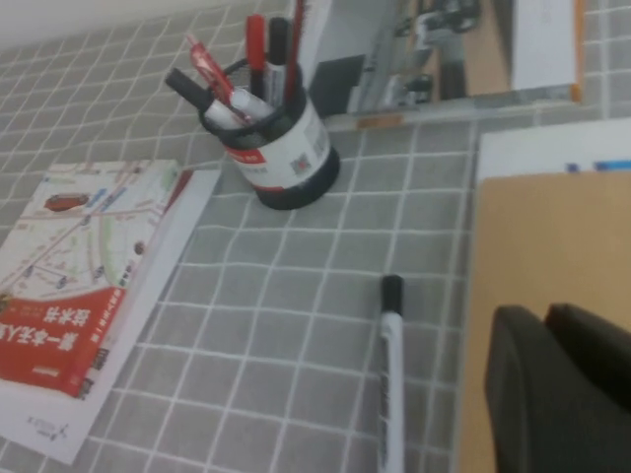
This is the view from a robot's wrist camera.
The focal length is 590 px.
### Estimate the true distance between the tan notebook @ (x=537, y=256) and the spot at (x=236, y=27). Measure in centimeters. Roughly is fine. Say it as you would aloud.
Forty-nine centimetres.

### Of the spot at (x=236, y=27) and the tan notebook @ (x=537, y=256), which has the smaller depth?
The tan notebook @ (x=537, y=256).

### From the camera, how far is the spot at (x=316, y=289)? Measure in centimeters. Roughly is fine. Say it as you would aloud.
Forty-six centimetres.

